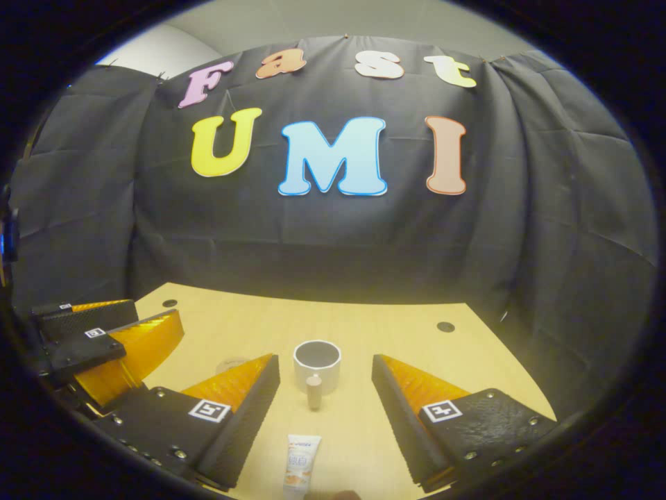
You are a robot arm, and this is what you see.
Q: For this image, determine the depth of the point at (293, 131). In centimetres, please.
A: The camera is 64.5cm from the point at (293, 131).
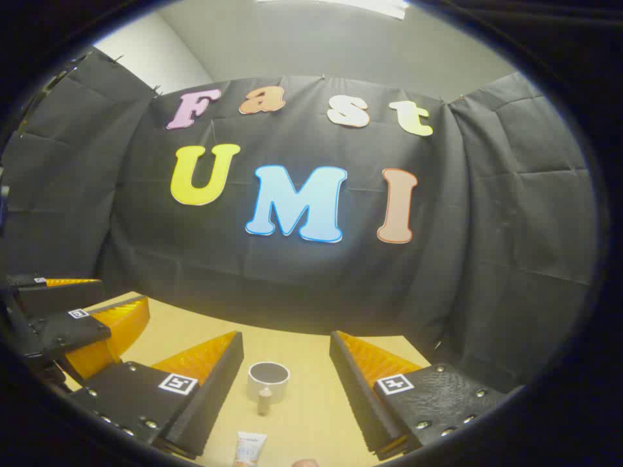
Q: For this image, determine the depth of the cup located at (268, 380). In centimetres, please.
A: The camera is 30.8cm from the cup located at (268, 380).
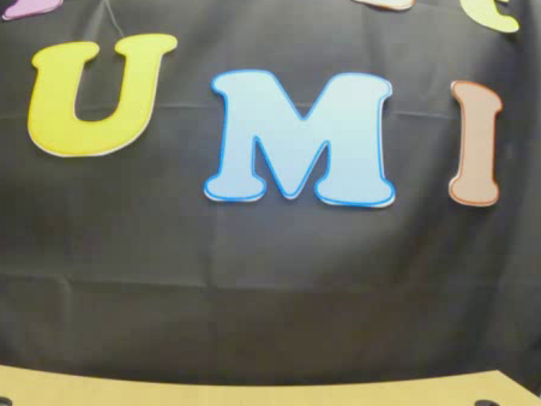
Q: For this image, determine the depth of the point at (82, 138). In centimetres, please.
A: The camera is 55.1cm from the point at (82, 138).
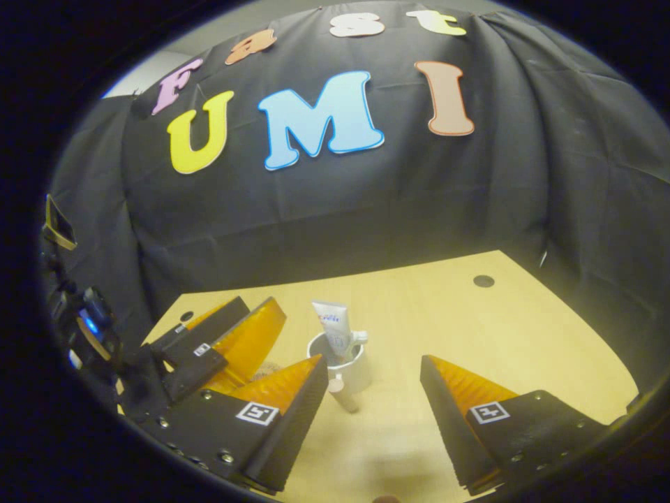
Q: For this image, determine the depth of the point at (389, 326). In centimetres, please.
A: The camera is 39.3cm from the point at (389, 326).
